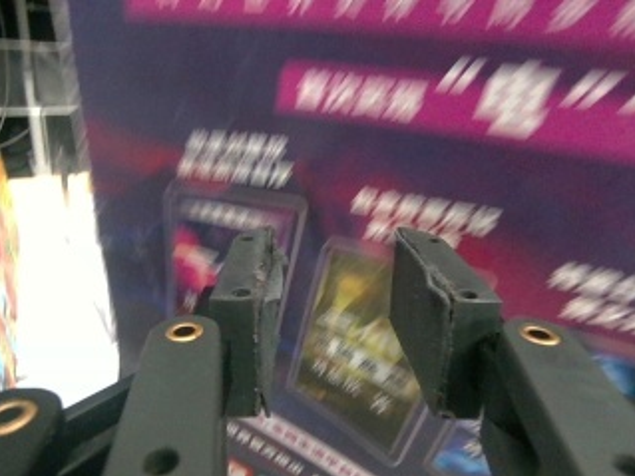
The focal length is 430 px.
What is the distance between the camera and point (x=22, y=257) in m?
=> 0.271 meters
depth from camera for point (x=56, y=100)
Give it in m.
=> 0.256 meters
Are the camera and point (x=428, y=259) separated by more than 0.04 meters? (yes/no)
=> Yes
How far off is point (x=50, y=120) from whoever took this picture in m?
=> 0.260 meters
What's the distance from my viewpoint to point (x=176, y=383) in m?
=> 0.063 meters
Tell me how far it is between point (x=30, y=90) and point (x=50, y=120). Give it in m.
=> 0.020 meters
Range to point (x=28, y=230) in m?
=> 0.295 meters
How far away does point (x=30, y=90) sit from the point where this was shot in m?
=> 0.246 meters
